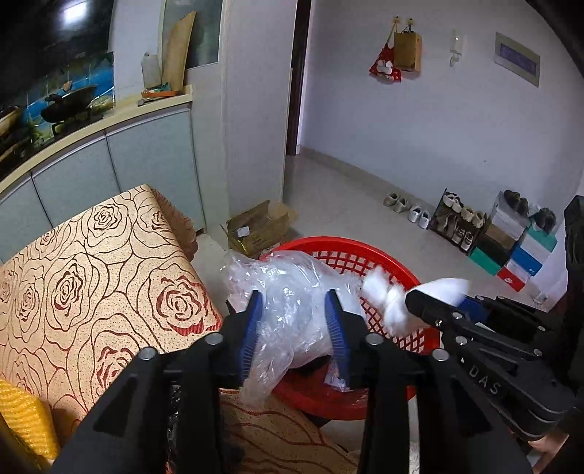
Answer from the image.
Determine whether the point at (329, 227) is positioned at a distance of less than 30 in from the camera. no
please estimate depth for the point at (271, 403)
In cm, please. about 13.0 cm
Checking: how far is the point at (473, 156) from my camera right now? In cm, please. about 113.0 cm
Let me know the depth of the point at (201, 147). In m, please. about 0.843 m
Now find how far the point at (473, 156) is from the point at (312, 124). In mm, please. about 1522 mm
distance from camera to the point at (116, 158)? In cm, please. about 63.4 cm
